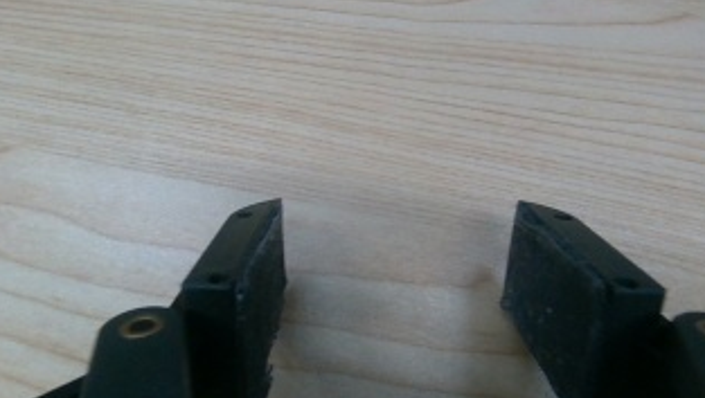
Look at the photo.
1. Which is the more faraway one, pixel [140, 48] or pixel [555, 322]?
Pixel [140, 48].
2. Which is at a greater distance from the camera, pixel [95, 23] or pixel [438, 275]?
Pixel [95, 23].
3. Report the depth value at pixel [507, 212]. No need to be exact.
5 in.
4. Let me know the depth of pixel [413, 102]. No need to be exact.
5 in.
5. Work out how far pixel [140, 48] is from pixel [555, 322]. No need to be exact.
5 in.
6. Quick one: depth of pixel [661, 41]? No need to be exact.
6 in.
